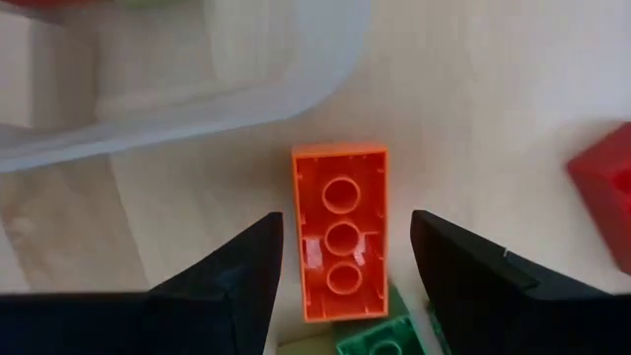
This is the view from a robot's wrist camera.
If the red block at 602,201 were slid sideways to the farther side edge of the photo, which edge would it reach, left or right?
left
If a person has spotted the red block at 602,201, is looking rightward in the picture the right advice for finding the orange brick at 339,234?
no
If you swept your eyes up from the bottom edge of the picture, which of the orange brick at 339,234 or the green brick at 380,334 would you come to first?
the green brick
